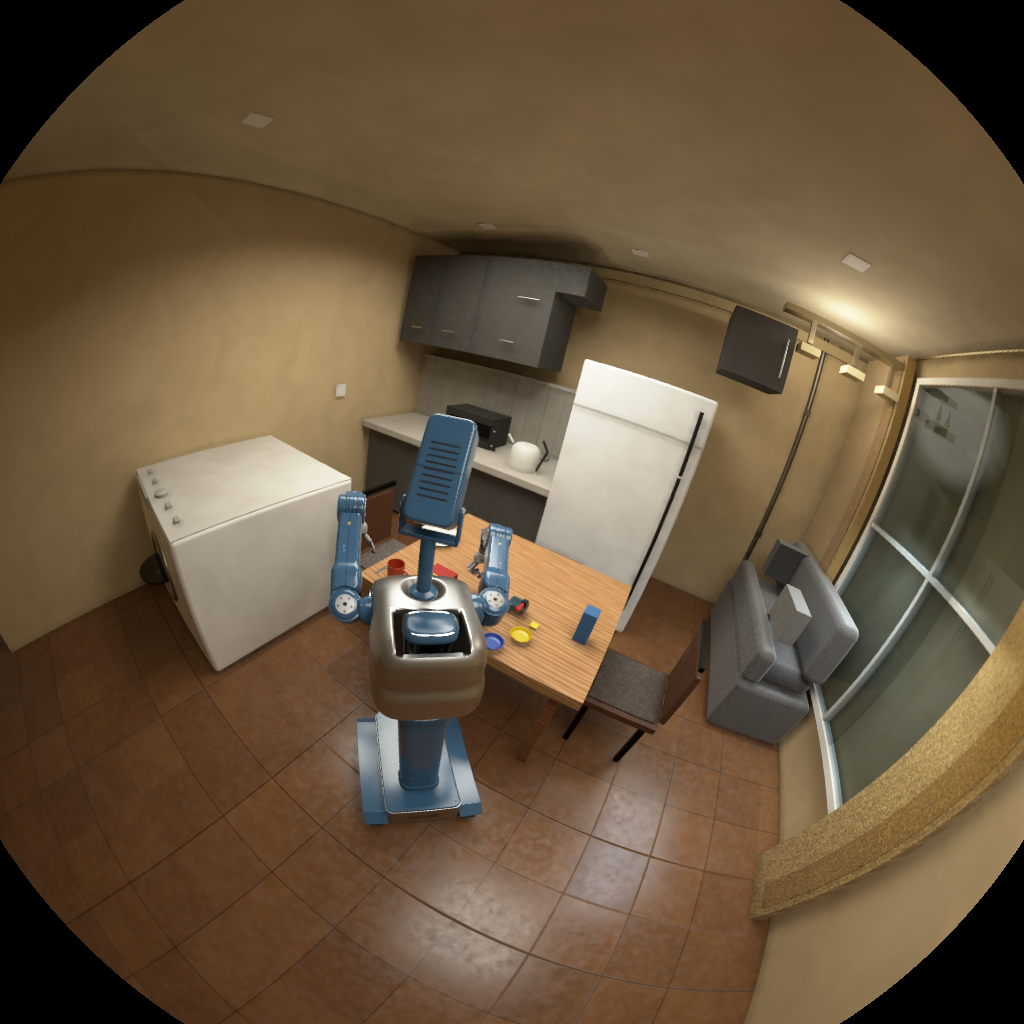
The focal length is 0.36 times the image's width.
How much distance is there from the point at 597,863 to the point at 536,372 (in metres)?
4.09

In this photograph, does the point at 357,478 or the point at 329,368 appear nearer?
the point at 329,368

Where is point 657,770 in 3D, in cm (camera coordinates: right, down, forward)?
(87.6, 155.6, 170.3)

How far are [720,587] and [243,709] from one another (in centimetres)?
425.3

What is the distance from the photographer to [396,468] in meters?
3.58

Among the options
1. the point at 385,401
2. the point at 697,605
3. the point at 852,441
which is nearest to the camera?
the point at 852,441

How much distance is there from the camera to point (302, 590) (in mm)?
2084

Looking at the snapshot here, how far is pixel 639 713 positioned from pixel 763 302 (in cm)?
328.8

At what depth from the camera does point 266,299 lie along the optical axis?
203.6 centimetres

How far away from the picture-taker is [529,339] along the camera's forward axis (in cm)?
280.5

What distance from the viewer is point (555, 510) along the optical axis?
2.80m

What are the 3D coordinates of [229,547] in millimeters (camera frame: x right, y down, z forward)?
(-1454, 183, 1491)

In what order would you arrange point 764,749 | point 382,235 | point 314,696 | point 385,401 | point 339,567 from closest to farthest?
point 339,567, point 314,696, point 764,749, point 382,235, point 385,401

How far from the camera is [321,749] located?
1.44m

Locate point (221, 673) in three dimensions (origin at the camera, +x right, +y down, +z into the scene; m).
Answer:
(-1.757, 0.977, 1.574)

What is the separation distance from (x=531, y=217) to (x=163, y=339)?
2797 millimetres

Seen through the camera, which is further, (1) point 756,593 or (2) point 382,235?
(2) point 382,235

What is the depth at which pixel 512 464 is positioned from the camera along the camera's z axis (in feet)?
9.91

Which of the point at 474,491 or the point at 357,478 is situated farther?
the point at 357,478

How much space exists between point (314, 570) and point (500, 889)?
211.4 centimetres

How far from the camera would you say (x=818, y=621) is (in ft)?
5.93

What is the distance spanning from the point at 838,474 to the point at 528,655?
3.12m

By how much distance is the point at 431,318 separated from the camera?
3.15 meters
